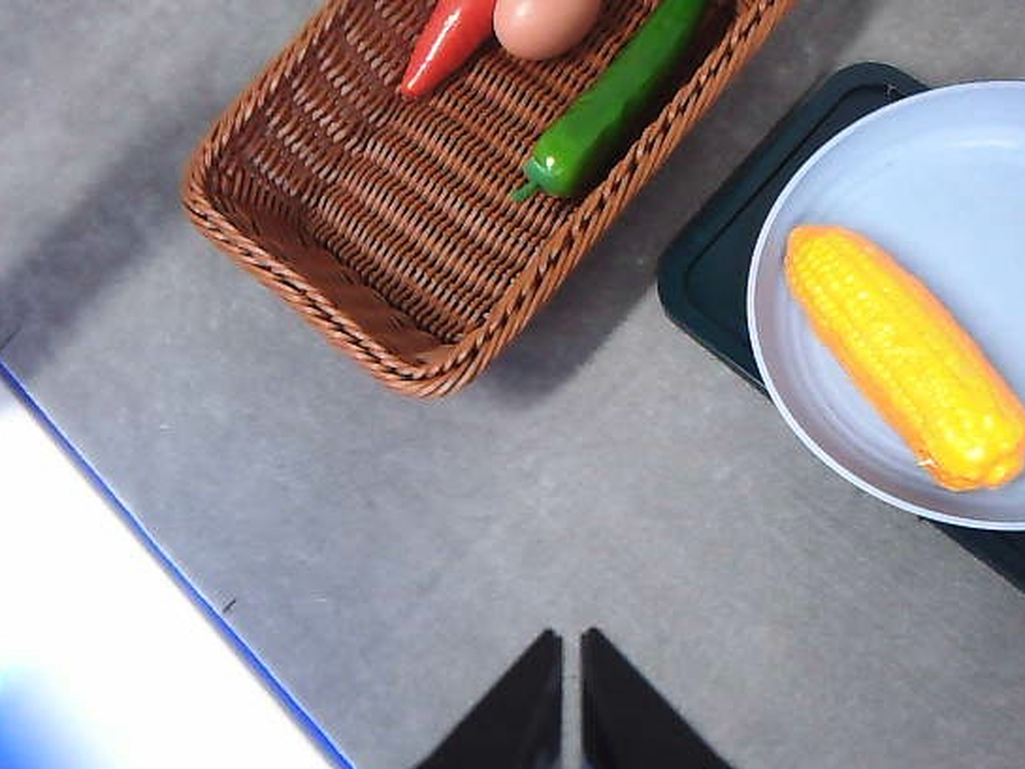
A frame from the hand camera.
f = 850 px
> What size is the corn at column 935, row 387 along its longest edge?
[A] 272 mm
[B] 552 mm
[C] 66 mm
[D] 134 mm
D
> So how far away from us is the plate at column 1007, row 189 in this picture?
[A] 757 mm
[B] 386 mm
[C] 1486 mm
B
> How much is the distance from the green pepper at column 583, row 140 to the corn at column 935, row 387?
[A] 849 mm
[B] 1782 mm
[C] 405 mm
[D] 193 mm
D
